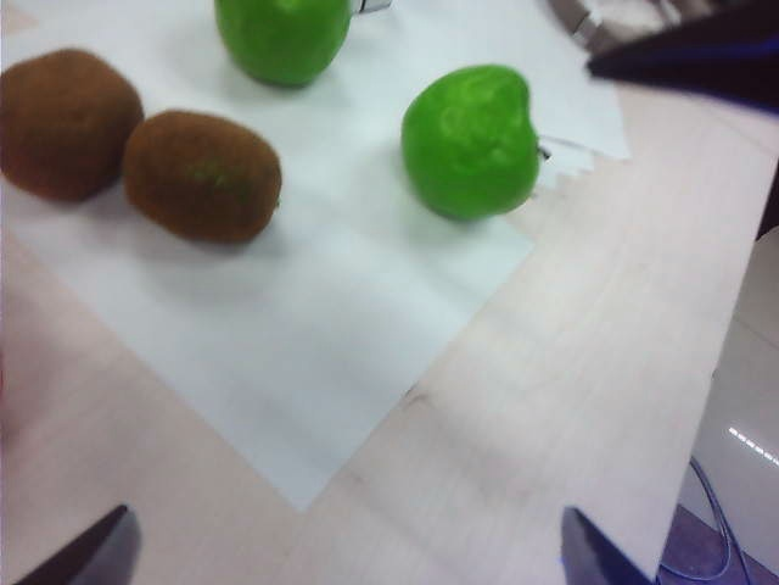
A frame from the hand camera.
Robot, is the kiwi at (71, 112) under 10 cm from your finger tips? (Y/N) N
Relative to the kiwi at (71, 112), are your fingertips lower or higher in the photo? lower
